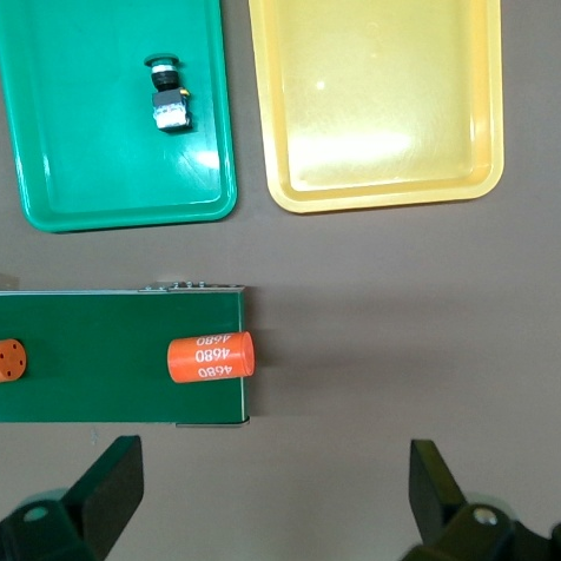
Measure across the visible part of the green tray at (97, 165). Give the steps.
Actual span: about 25.2 cm
Edges: (9, 118), (227, 99)
Span in pixels = sqrt((227 - 9)^2 + (118 - 99)^2) = 219 px
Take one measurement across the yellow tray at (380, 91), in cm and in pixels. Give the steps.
Actual span: about 26.6 cm
Edges: (261, 107), (501, 101)
Span in pixels = sqrt((501 - 261)^2 + (107 - 101)^2) = 240 px
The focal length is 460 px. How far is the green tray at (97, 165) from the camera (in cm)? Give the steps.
Depth = focal length * actual span / span in pixels = 460 * 25.2 / 219 = 52.9 cm
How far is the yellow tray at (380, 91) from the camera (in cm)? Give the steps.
Depth = focal length * actual span / span in pixels = 460 * 26.6 / 240 = 51.0 cm
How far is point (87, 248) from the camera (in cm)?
55.7
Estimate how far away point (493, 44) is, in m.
0.49
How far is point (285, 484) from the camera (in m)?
0.59
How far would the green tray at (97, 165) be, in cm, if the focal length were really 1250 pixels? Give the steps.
Depth = focal length * actual span / span in pixels = 1250 * 25.2 / 219 = 143.8 cm
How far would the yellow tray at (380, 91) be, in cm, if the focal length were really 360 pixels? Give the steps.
Depth = focal length * actual span / span in pixels = 360 * 26.6 / 240 = 39.9 cm
